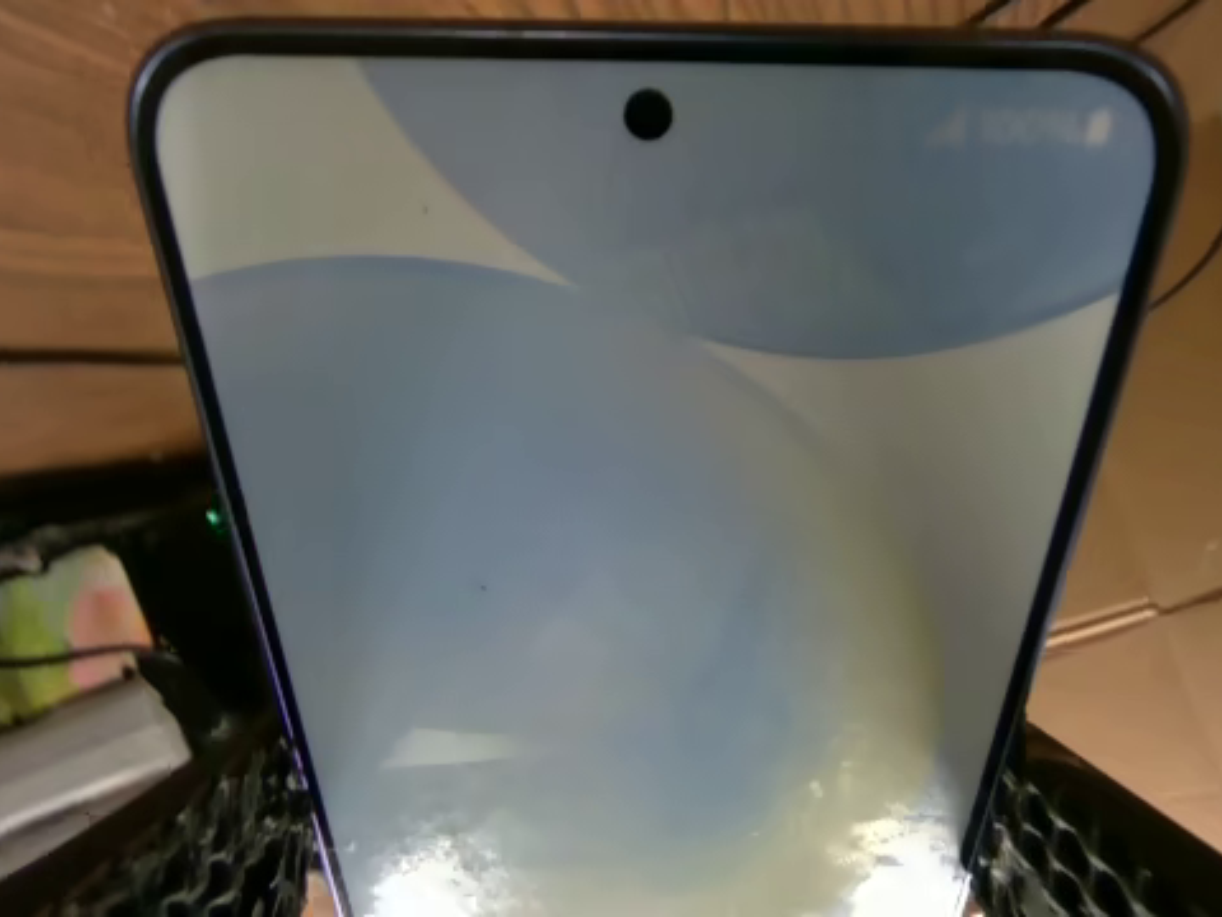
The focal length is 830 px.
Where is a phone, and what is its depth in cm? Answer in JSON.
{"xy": [655, 304], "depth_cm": 6.4}
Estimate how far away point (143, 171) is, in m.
0.06
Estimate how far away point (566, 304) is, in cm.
6.4
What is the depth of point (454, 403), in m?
0.07
